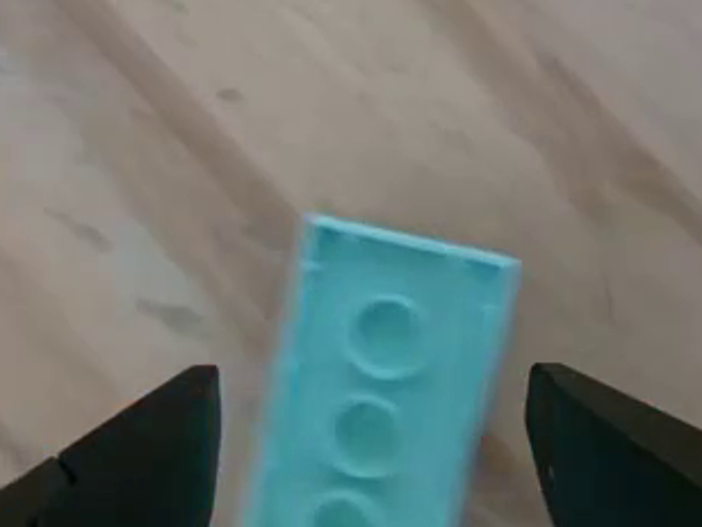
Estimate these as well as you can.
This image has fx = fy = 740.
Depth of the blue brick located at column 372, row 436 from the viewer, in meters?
0.122 meters
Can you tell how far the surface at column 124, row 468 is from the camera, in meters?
0.070 meters
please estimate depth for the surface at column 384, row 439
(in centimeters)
12.1 centimeters
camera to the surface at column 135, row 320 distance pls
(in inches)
5.3 inches
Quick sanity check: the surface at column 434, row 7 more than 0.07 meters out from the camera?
Yes
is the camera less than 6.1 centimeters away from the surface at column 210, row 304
No
